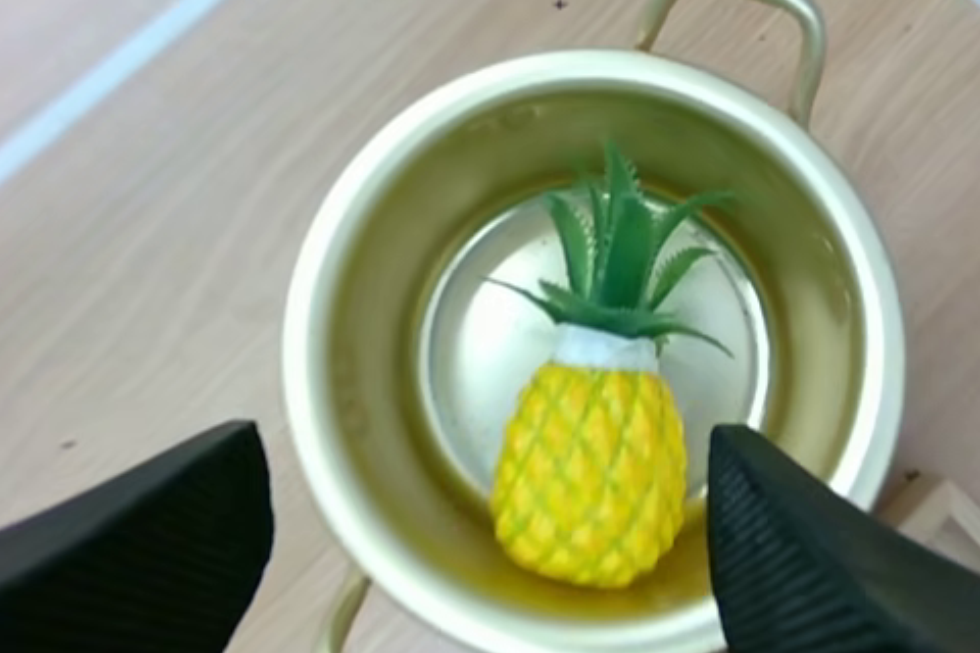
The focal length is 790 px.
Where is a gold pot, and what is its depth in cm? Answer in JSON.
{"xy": [411, 354], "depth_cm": 26.8}
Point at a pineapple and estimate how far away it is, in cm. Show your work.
Position in the image: (586, 500)
Endpoints: (601, 586), (617, 152)
Apparent size = sqrt((617 - 601)^2 + (586 - 152)^2) = 434 px
True size ≈ 12.5 cm
Distance from the camera = focal length * true size / apparent size = 790 * 12.5 / 434 = 22.8 cm
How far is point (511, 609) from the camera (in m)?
0.196
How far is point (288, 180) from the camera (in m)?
0.298
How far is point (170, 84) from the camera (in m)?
0.308
